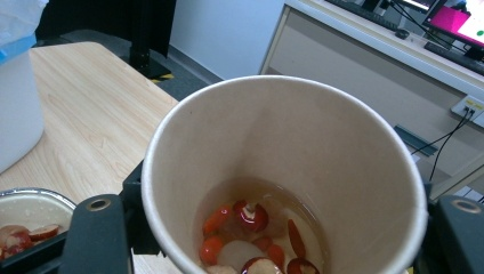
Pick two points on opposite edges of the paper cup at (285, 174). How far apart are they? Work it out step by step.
Physical size ≈ 7.7 cm
Endpoints: (142, 174), (418, 174)
Apparent size = 418 - 142 = 276 px
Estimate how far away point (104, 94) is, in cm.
46.9
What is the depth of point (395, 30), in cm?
130.4
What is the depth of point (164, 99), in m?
0.511
